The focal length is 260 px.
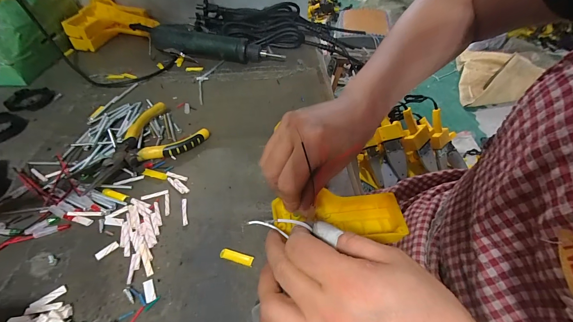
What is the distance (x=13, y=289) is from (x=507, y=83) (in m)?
2.10

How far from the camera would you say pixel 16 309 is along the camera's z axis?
21.2cm

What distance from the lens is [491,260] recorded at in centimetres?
19.5

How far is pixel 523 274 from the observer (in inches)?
7.13

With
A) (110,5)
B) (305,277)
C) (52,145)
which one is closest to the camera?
(305,277)

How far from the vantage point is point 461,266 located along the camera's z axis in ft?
0.74

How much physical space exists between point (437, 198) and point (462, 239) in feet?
0.37

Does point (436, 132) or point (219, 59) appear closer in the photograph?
point (219, 59)

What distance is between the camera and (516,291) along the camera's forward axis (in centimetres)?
18.5

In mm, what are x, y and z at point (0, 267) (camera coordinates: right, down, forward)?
(-257, 96, 236)

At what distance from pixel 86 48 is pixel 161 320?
56.3 centimetres

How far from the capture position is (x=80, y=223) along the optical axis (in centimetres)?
26.4

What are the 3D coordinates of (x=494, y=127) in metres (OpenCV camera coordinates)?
(1.204, -0.196, 1.526)

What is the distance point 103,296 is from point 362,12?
53.42 inches

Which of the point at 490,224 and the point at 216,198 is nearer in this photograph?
the point at 490,224

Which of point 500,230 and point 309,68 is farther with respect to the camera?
point 309,68

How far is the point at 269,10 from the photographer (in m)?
0.58

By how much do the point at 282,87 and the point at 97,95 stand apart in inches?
11.78

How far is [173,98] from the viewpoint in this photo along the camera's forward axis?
0.42 metres

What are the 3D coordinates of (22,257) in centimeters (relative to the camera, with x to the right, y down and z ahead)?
(-24.4, 8.9, 24.3)

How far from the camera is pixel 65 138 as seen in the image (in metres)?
0.36

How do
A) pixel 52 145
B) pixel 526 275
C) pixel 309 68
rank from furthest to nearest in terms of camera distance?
pixel 309 68 > pixel 52 145 > pixel 526 275

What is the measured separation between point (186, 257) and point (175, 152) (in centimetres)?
14.0
